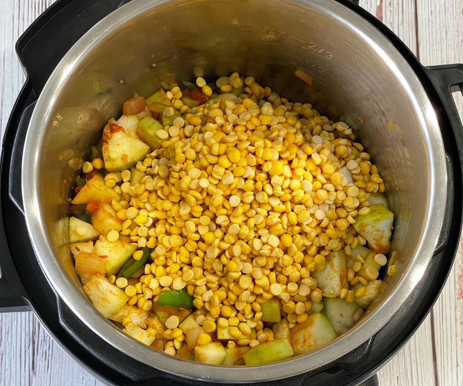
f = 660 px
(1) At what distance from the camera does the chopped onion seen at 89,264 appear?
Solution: 0.425 m
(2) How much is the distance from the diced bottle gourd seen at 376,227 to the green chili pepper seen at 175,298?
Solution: 0.140 m
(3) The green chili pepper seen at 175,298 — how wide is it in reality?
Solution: 0.011 m
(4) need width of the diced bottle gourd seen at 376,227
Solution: 0.024 m
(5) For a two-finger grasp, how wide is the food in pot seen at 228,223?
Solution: 0.211 m
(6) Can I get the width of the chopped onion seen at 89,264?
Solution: 0.014 m
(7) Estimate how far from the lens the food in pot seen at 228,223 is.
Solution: 0.437 m
